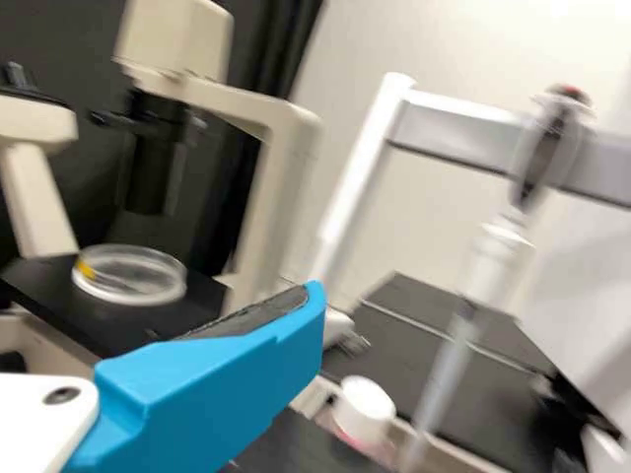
### How far would I have to move to get from the point at (122, 304) to the point at (255, 215) in a straight line (mm)? Answer in a sentence.
The real-world distance between the point at (122, 304) and the point at (255, 215) is approximately 159 mm.

### Tell me the distance from the viewpoint to the point at (122, 304). [mm] Answer in a sentence.
From the look of it, the point at (122, 304) is 397 mm from the camera.

### Camera distance of the point at (255, 215) (mm)? Answer in a sentence.
The z-distance from the camera to the point at (255, 215) is 337 mm.

